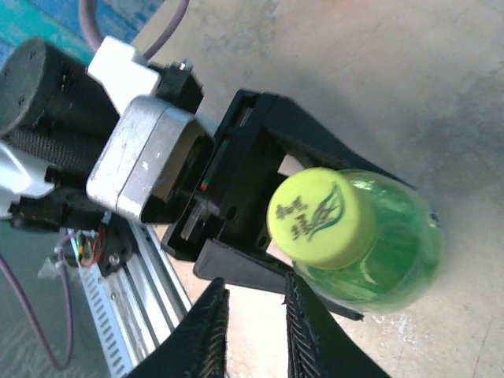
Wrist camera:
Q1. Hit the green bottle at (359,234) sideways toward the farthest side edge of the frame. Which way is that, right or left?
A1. left

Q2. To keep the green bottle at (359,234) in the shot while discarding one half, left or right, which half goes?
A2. left

